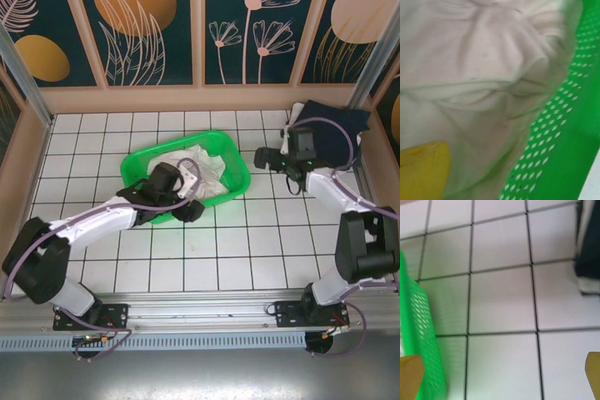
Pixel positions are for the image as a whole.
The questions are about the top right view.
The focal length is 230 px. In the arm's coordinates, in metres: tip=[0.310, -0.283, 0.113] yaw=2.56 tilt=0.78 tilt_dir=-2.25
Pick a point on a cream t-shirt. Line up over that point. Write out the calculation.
Cream t-shirt: pixel (467, 46)
Going straight down, the gripper lands at: (528, 149)
Gap right in the picture ~ -0.044 m
Gap up in the picture ~ 0.068 m
Picture right, in the arm's axes = (cos(yaw), sin(yaw)) = (cos(2.56), sin(2.56)) = (-0.836, 0.549)
Picture up, in the arm's axes = (-sin(yaw), cos(yaw)) = (-0.549, -0.836)
Move = gap right * picture right + gap up * picture up = -0.044 * (-0.836, 0.549) + 0.068 * (-0.549, -0.836) = (-0.001, -0.081) m
Target = tip + move = (0.310, -0.283) + (-0.001, -0.081) = (0.309, -0.364) m
Distance to move = sqrt((-0.001)**2 + (-0.081)**2) = 0.081 m
Lined up before moving (within 0.02 m)? 0.081 >= 0.02, so no
